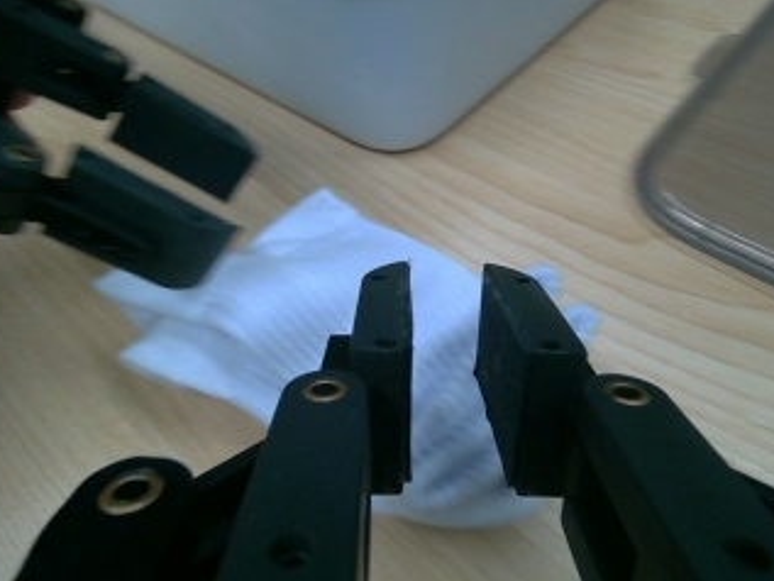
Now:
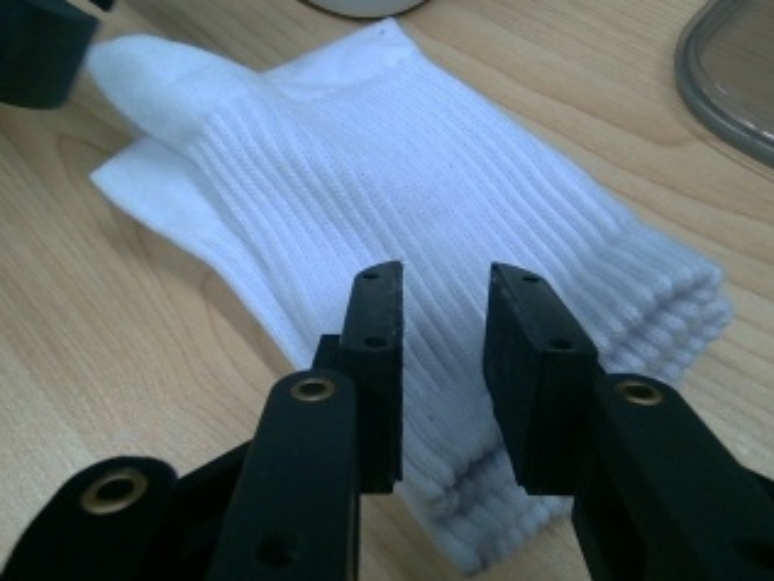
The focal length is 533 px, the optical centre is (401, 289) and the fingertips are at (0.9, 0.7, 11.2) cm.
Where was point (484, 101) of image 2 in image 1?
[492, 214]
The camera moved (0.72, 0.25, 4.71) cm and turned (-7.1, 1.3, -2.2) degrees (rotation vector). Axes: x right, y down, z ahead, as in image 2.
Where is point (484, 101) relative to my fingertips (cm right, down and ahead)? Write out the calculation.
In image 1: (492, 214)
Lens distortion: small
Without the rotation = (492, 214) rotated by (7.1, -1.3, 2.2) degrees = (486, 149)
Shift in y = 149 − 101 = 48 px
Pixels from centre = 149 − 289 = -140 px
Depth = (focal length × move down − pixels from centre × move ahead) ÷ shift = (533 × 0.25 − (-140) × 4.71) ÷ 48 = (133.25 − (-659.4)) ÷ 48 = 792.65 ÷ 48 = 16.5 cm
Right of the camera = (x − centre x) × depth ÷ focal length = (484 − 401) × 16.5 ÷ 533 = 2.6 cm
Down from the camera = (y − centre y) × depth ÷ focal length = (101 − 289) × 16.5 ÷ 533 = -5.8 cm
Offset = (right, down, depth) − fingertips = (2.6, -5.8, 16.5) − (0.9, 0.7, 11.2) = (1.7, -6.5, 5.3) cm
Between the fingers? no
